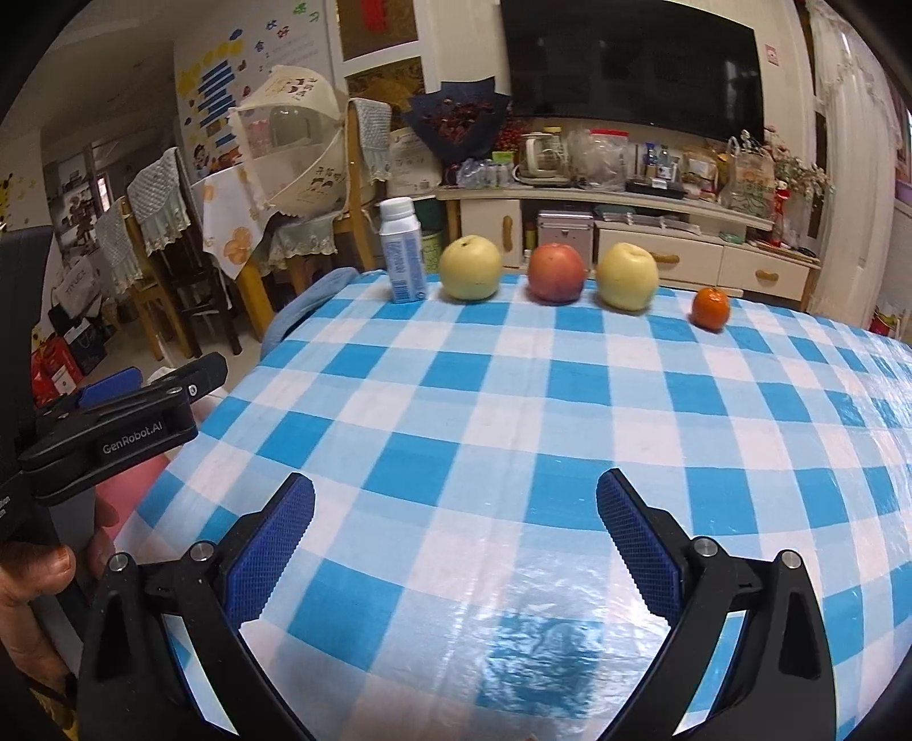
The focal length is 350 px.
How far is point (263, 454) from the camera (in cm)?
26.0
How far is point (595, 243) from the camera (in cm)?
125.0
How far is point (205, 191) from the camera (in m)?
0.902
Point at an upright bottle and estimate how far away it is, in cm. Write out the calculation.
Pixel: (404, 257)
Opposite edges: (382, 252), (421, 248)
Apparent size = √((421 − 382)² + (252 − 248)²) = 39 px
Actual size ≈ 4.8 cm
Depth = focal length × actual size ÷ apparent size = 350 × 4.8 ÷ 39 = 43.1 cm
